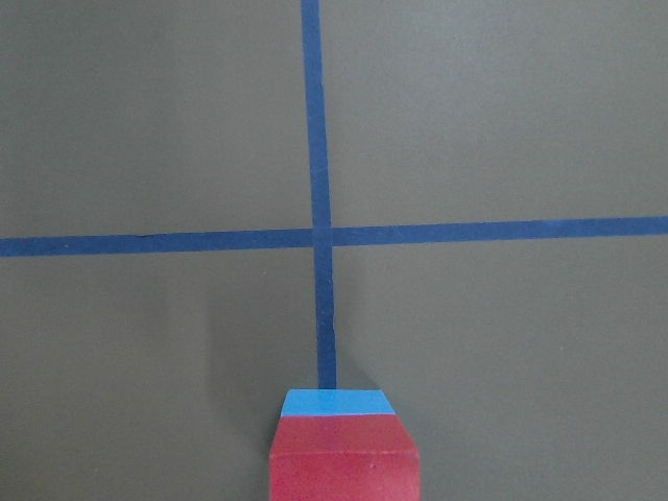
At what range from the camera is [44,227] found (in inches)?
10.18

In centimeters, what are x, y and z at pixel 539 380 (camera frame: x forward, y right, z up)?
(25.8, 10.9, -6.8)

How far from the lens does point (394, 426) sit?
0.193 meters

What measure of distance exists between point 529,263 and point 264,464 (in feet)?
0.581

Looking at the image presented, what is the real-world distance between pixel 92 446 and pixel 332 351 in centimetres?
13.5

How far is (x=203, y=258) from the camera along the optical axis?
0.259m

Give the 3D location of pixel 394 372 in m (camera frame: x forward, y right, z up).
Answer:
(0.257, 0.032, -0.063)

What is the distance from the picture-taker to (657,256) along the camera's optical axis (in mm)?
263

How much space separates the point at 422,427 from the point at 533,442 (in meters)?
0.060

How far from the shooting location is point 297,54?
26.6 cm

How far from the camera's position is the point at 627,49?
10.62 inches

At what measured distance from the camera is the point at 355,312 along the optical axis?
25.9cm

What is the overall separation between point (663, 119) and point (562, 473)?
0.201m

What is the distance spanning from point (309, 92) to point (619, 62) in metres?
0.174

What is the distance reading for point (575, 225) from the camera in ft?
0.865

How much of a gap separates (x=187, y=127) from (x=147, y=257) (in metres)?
0.073

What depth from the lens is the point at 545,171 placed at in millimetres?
265

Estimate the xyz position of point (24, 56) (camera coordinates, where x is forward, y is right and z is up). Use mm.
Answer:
(263, -169, 107)
